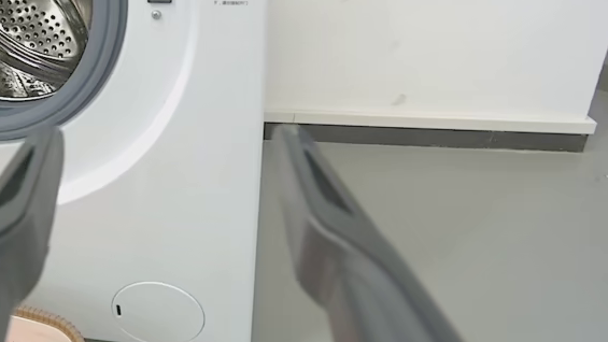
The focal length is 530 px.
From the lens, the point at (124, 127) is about 20 inches away.
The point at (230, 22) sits 18 inches from the camera.
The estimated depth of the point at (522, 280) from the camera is 36 inches.
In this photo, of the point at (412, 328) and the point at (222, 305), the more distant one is the point at (222, 305).
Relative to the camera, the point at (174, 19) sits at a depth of 18 inches.
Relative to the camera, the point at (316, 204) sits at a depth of 4 inches.
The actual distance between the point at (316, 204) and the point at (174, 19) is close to 16 inches.
